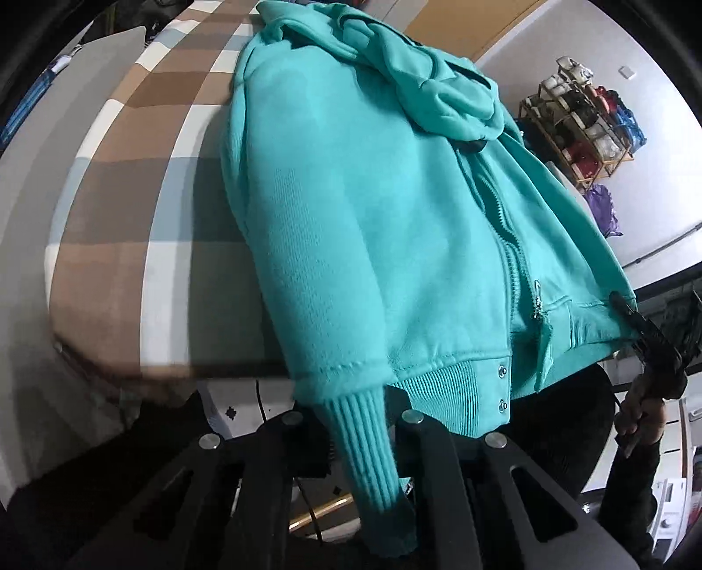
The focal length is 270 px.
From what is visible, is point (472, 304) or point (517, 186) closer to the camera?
point (472, 304)

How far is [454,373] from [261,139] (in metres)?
0.155

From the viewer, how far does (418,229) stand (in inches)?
6.24

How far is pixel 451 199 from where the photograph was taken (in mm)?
175

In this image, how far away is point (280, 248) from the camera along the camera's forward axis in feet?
0.298

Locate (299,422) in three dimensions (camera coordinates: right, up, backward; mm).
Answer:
(-16, -37, -75)

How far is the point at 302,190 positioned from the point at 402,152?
4.46 inches

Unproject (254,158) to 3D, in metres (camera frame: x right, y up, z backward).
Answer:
(-0.042, 0.062, -0.102)

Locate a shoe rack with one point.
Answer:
(580, 133)

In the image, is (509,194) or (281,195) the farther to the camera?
(509,194)

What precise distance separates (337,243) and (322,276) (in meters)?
0.014

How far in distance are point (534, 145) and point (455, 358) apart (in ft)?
5.072

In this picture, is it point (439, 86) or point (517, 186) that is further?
point (517, 186)

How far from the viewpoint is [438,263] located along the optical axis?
155 mm

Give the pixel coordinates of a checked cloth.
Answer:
[123, 246]

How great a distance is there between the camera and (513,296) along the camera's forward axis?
0.571 feet

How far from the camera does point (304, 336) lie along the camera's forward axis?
83mm

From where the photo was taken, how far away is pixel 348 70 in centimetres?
17.4

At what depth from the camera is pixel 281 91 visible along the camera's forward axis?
115mm
